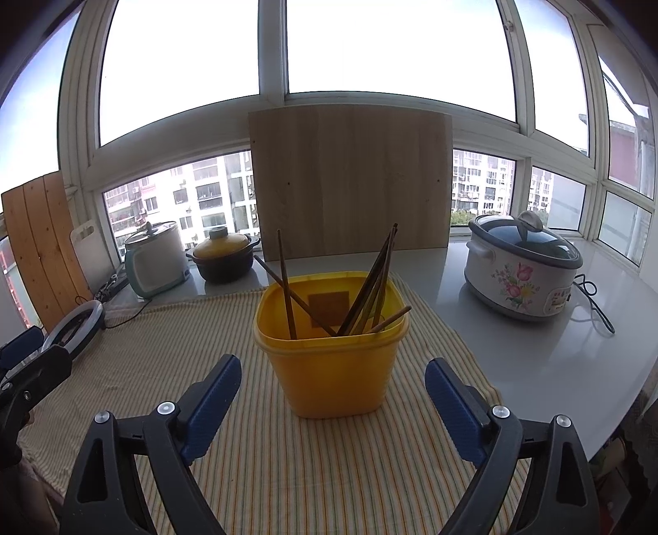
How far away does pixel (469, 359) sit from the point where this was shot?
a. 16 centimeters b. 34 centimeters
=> b.
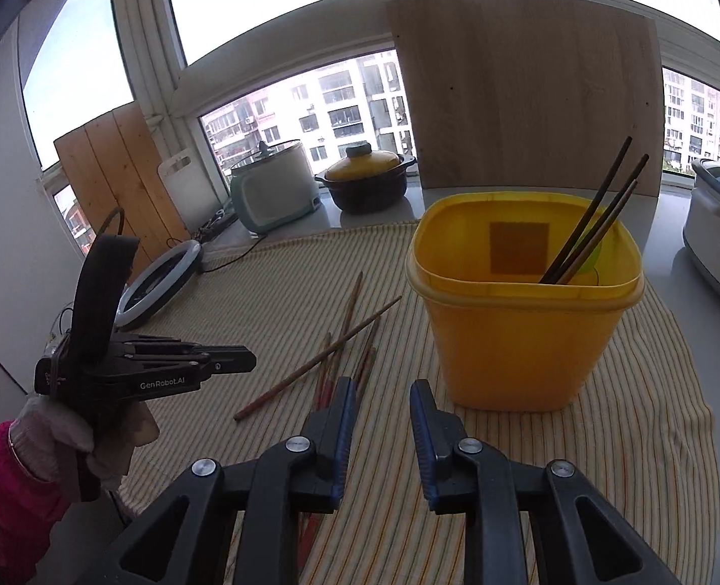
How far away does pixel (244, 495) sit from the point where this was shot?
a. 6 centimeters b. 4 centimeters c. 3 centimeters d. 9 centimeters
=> a.
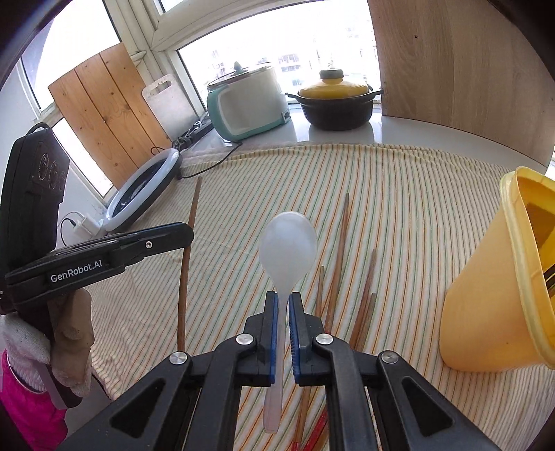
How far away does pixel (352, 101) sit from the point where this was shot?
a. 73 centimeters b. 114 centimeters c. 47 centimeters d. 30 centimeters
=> d.
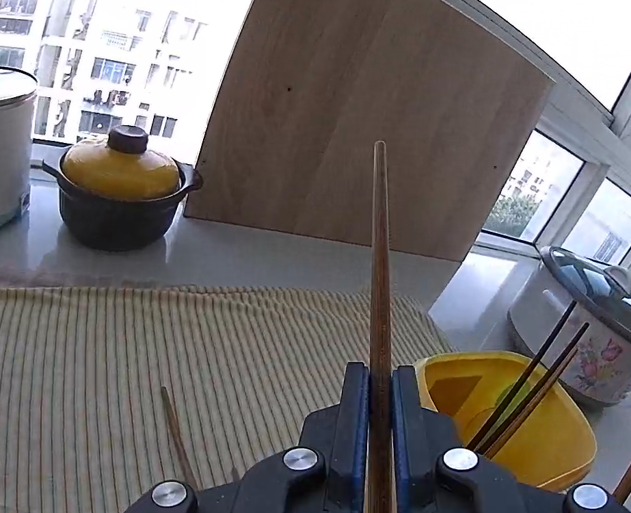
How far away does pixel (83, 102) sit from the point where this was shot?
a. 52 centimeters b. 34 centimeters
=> a.
